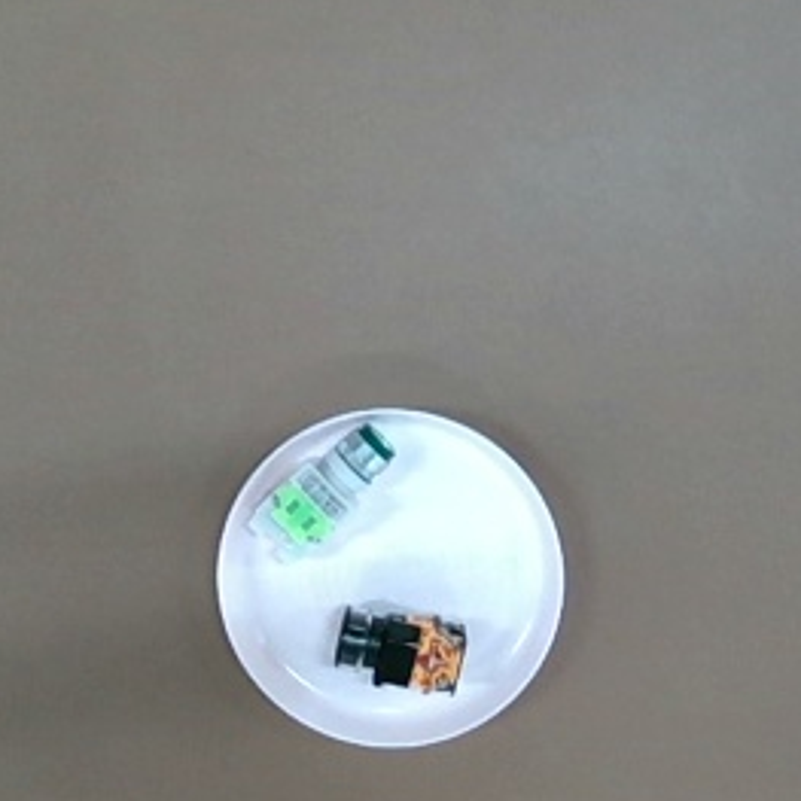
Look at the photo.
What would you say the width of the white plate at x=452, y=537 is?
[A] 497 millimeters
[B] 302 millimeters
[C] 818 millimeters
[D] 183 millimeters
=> [D] 183 millimeters
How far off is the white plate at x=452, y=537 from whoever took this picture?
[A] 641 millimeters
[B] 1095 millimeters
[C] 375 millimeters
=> [A] 641 millimeters
